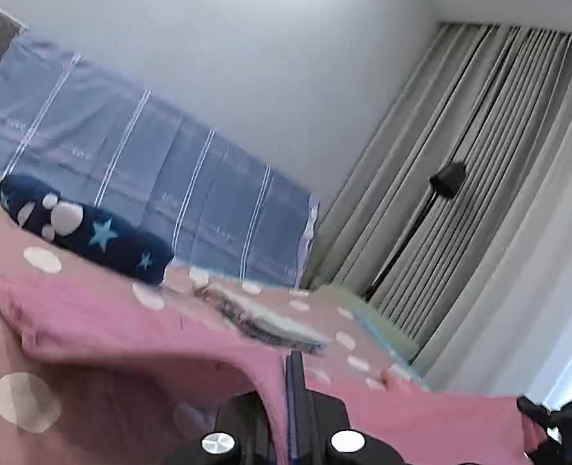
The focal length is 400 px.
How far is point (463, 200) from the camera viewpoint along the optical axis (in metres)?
1.608

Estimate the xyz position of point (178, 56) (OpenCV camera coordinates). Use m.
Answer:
(-0.432, -0.721, 1.459)

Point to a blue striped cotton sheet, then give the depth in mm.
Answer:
(134, 147), 1279 mm

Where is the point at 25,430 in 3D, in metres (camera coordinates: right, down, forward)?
(-0.209, 0.153, 0.236)

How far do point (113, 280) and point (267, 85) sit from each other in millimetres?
1340

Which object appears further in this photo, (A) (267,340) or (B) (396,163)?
(B) (396,163)

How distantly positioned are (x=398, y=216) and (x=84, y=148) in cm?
139.8

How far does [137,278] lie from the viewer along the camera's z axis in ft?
2.271

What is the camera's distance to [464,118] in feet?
5.799

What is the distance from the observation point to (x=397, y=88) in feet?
7.025

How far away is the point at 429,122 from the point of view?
1.912 meters

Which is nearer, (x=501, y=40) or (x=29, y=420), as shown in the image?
(x=29, y=420)

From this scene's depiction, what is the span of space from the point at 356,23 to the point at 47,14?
1.473 metres

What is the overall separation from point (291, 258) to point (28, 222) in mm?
1222

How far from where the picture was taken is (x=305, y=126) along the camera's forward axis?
1906 millimetres

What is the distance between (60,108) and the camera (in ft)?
3.647

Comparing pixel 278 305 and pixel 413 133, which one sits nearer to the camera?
pixel 278 305

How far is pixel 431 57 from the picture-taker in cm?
207.8
